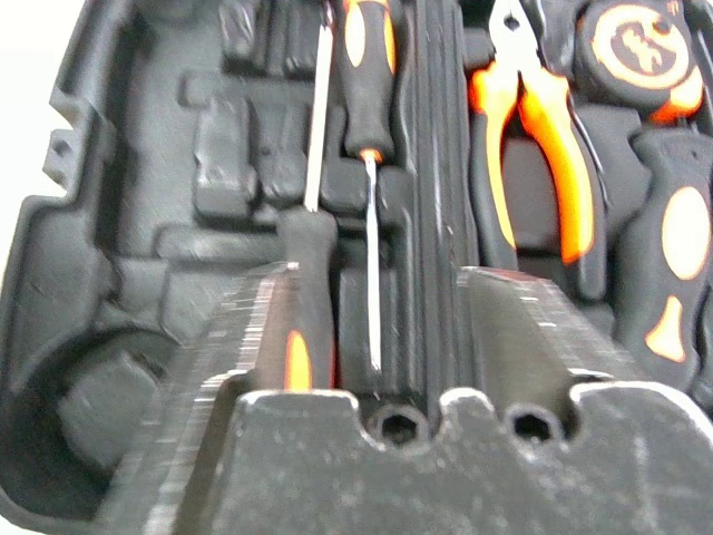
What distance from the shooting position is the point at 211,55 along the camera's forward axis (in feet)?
0.64

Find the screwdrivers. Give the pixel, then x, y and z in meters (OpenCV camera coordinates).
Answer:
[369,106], at (0.008, -0.065, 0.179)

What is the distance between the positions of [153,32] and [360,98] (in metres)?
0.10

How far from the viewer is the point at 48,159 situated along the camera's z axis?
0.15m

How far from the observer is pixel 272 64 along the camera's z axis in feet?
0.63

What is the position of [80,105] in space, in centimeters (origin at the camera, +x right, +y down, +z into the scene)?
(-9.8, -5.8, 15.9)

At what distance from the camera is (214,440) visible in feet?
0.20

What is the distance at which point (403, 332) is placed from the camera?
0.496ft

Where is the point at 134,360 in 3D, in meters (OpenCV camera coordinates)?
(-0.072, 0.032, 0.145)

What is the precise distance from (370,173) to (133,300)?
97 millimetres

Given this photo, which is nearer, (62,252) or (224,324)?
(224,324)

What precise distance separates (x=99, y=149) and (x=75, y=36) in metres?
0.05

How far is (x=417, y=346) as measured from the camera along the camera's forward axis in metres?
0.15

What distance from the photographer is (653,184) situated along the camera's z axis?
177mm

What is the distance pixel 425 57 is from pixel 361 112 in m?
0.04

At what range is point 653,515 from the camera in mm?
45

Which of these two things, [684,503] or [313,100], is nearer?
[684,503]

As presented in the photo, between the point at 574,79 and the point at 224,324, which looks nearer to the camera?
the point at 224,324
